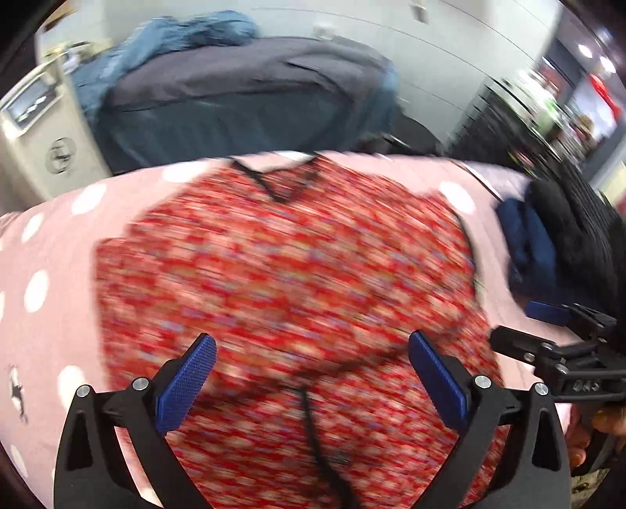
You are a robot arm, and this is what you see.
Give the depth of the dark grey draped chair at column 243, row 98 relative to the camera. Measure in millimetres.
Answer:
570 millimetres.
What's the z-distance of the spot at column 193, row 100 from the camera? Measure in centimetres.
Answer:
57.7 centimetres.
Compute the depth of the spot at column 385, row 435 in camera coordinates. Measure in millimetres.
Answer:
188 millimetres.
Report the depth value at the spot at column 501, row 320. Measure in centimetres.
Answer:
27.0 centimetres.
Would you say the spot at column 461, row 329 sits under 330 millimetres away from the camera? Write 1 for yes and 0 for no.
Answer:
1
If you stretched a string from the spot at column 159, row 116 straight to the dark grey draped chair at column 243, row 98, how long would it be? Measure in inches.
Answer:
13.8 inches.
